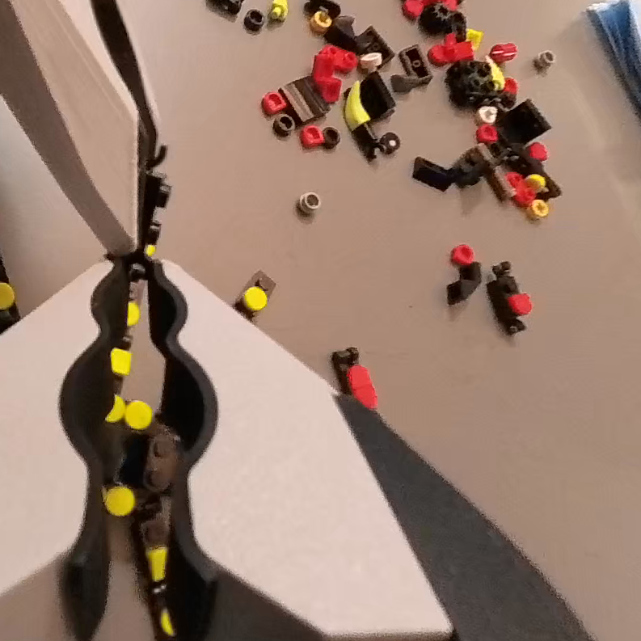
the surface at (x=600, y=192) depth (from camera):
33.6 centimetres
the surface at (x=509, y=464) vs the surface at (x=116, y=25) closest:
The surface at (x=116, y=25)
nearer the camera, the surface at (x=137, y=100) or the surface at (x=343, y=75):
The surface at (x=137, y=100)
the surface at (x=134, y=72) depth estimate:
13.3 centimetres
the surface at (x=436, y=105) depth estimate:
30.0 centimetres
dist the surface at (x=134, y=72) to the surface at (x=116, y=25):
1.1 centimetres
